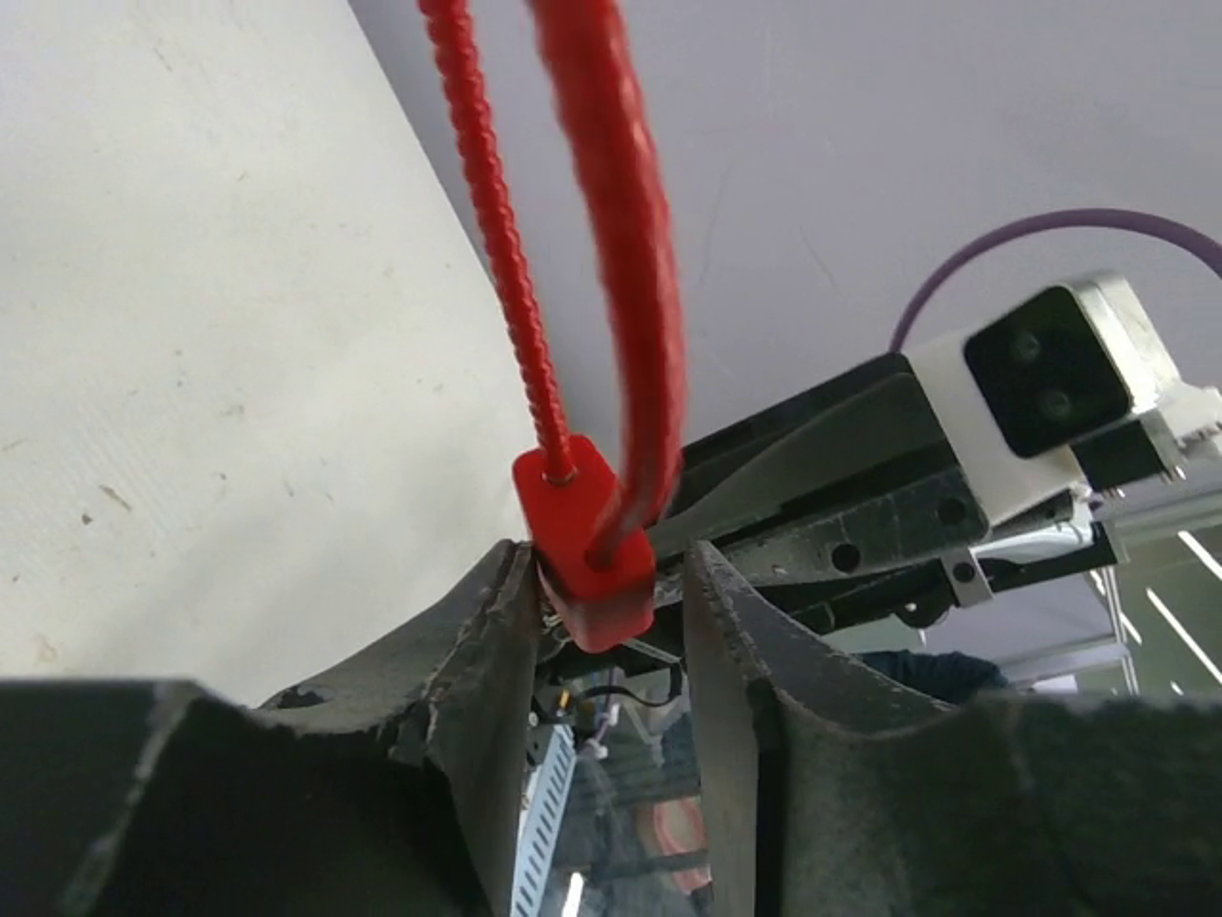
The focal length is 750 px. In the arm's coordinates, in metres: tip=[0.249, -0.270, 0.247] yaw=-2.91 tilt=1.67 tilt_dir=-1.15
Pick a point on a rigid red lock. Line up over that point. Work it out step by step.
Rigid red lock: pixel (604, 602)
Going straight down, the gripper lands: left of the image
Error right in the image ≈ -0.005 m (measured in the arm's xy plane; from this camera angle, the point appears right of the landing spot)
Error up in the image ≈ -0.015 m
Image right, in the arm's axes = (cos(yaw), sin(yaw)) = (cos(-2.91), sin(-2.91)) = (-0.973, -0.230)
Image up, in the arm's axes = (-sin(yaw), cos(yaw)) = (0.230, -0.973)
Move = error right × image right + error up × image up = -0.005 × (-0.973, -0.230) + (-0.015) × (0.230, -0.973) = (0.001, 0.016) m
Target = tip + move = (0.249, -0.270) + (0.001, 0.016) = (0.250, -0.254) m
Length of the move = √(0.001² + 0.016²) = 0.016 m
Lined up already (within 0.02 m)? 0.016 < 0.02, so yes
